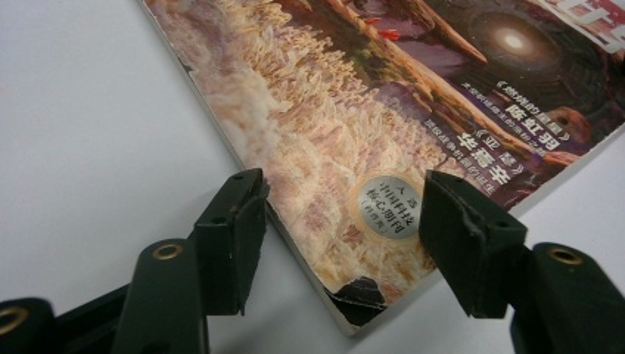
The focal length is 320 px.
### Distance, the surface at [448, 304] to the surface at [500, 96] in centimetres?
9.7 cm

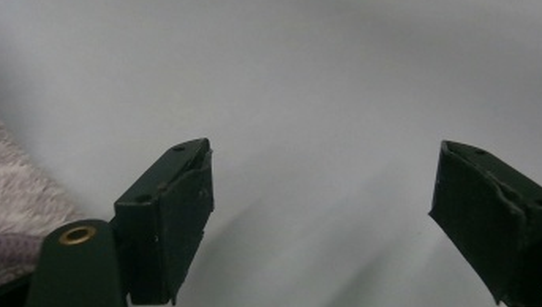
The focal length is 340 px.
### Distance, the surface at [468, 168] to the surface at [419, 0] in centimetres?
19.0 cm

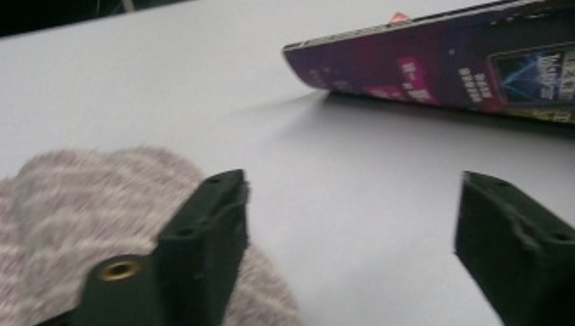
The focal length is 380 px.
### Distance, the surface at [502, 298] to the surface at [567, 25] in centimetres?
16.8 cm

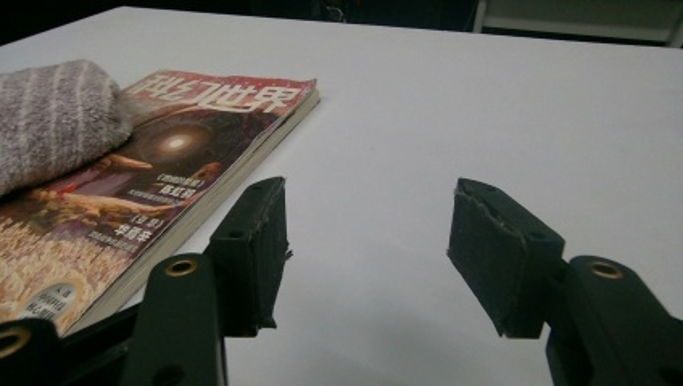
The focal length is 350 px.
### Distance, the surface at [120, 353] to the surface at [553, 143] in centimetres?
26.1 cm

